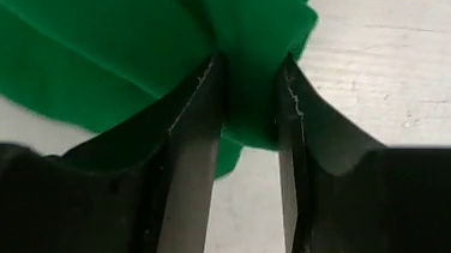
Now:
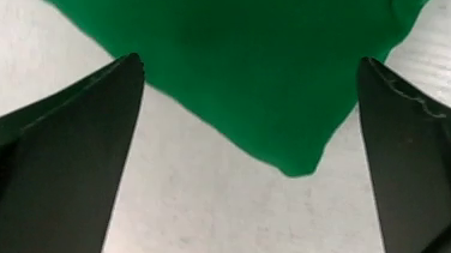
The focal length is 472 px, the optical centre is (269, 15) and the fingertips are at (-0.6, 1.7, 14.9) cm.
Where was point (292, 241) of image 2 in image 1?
[218, 252]
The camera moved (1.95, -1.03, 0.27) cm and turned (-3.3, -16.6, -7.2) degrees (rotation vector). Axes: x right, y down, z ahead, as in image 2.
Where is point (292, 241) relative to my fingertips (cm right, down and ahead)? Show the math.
In image 1: (218, 252)
Lens distortion: small
With the camera's turn undone = (218, 252) rotated by (3.3, 16.6, 7.2) degrees = (328, 220)
Disparity in x = 328 - 292 = 36 px
Pixels from centre = 328 - 269 = 59 px
Depth = (focal length * move right - pixels from centre * move ahead) / disparity = (472 * 1.95 - 59 * 0.27) / 36 = (920.4 - 15.93) / 36 = 904.47 / 36 = 25.1 cm
Right of the camera = (x - centre x) * depth / focal length = (292 - 269) * 25.1 / 472 = 1.2 cm
Down from the camera = (y - centre y) * depth / focal length = (241 - 15) * 25.1 / 472 = 12.0 cm
From the fingertips = (right, down, depth) - fingertips = (1.2, 12.0, 25.1) - (-0.6, 1.7, 14.9) = (1.8, 10.3, 10.2) cm
Between the fingers? no
